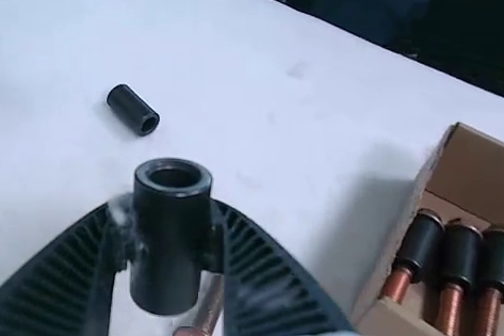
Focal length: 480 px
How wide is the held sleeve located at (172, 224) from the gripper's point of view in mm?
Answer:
About 19 mm.
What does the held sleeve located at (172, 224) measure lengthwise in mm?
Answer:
About 41 mm.
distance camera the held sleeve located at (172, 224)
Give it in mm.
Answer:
About 116 mm.
